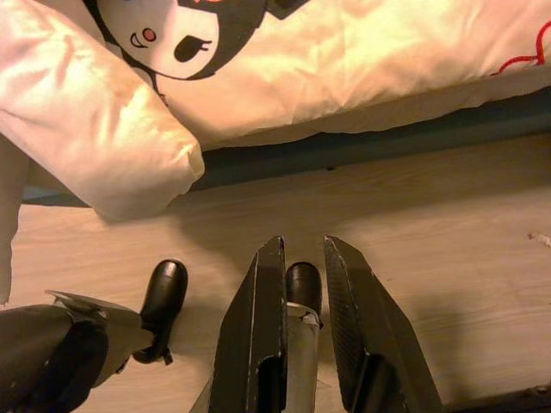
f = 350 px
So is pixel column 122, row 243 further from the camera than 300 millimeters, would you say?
yes

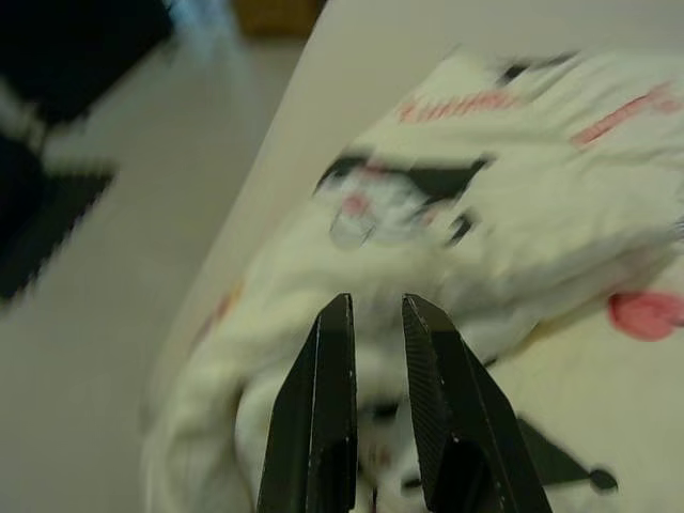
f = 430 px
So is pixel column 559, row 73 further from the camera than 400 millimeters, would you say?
yes

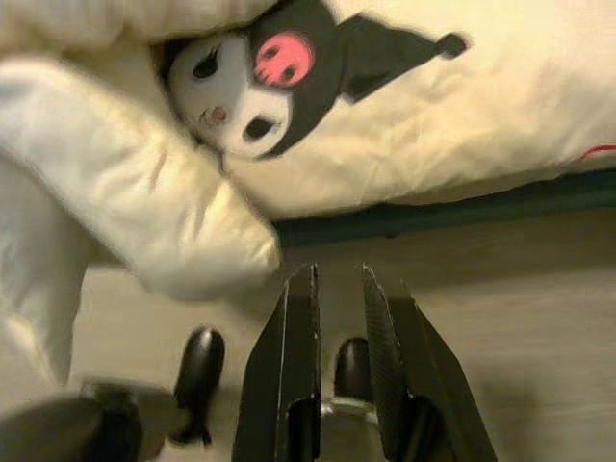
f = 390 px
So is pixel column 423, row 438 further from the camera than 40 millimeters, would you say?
yes

